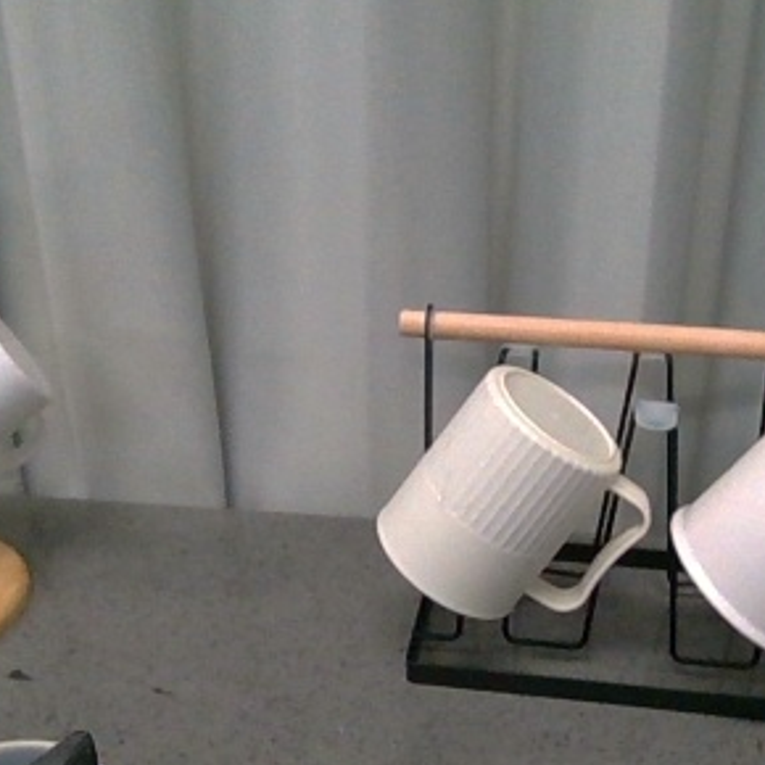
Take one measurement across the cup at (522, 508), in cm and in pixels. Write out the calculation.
Actual span ≈ 11.3 cm
Endpoints: (446, 607), (593, 417)
Span in pixels = √((593 − 446)² + (607 − 417)²) = 240 px
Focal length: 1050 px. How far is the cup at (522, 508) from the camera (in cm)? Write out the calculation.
Depth = focal length × actual span ÷ span in pixels = 1050 × 11.3 ÷ 240 = 49.4 cm
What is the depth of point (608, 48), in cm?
53.7
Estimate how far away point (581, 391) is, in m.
0.55
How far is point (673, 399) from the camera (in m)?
0.57
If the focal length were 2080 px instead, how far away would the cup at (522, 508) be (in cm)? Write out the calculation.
Depth = focal length × actual span ÷ span in pixels = 2080 × 11.3 ÷ 240 = 97.9 cm
